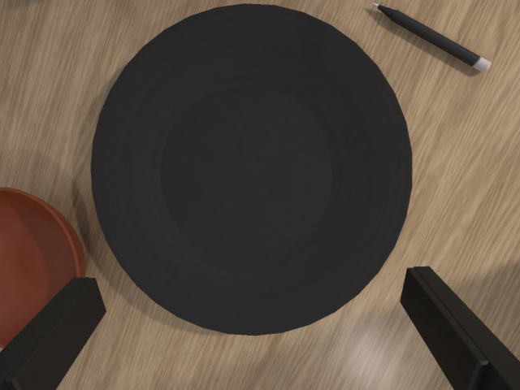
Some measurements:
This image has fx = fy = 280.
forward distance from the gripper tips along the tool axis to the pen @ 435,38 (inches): 6.4
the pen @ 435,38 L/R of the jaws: right
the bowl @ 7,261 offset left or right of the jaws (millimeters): left by 259
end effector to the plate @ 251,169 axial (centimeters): 15.7
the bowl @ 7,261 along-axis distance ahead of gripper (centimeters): 16.8
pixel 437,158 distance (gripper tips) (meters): 0.199
